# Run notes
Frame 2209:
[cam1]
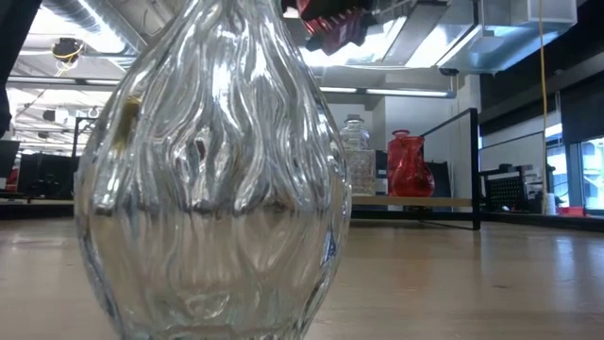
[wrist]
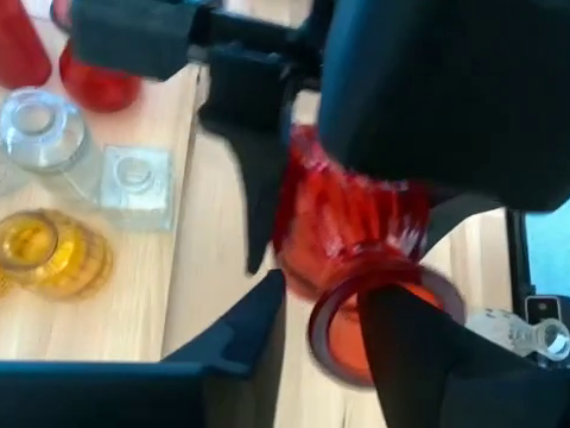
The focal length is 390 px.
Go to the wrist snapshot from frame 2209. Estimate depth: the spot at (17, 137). Close to 8.6 in.
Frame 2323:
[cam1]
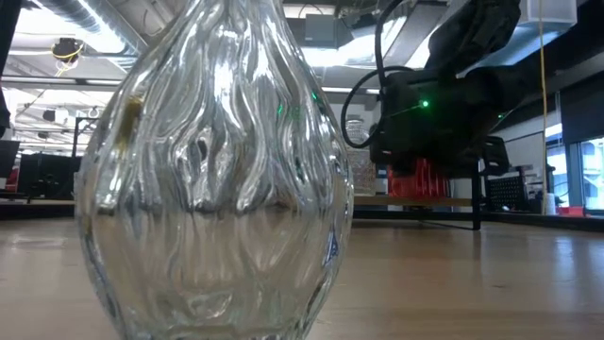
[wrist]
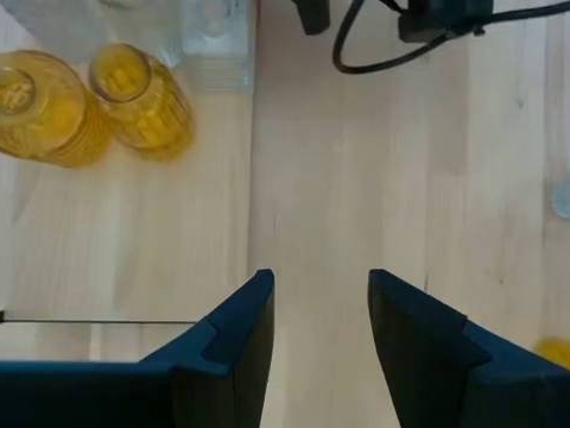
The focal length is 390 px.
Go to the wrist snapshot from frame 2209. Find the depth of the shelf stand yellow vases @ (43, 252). Roughly 9.1 in.
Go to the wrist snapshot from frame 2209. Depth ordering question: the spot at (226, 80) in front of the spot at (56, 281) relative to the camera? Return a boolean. True
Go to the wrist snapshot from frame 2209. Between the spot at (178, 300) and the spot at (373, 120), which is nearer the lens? The spot at (373, 120), I think.
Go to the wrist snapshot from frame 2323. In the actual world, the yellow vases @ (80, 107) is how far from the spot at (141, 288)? About 5.9 in apart.
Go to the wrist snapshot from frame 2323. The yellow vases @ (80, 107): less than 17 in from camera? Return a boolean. True
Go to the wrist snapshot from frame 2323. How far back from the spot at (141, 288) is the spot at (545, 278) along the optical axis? Just about 4.2 in.
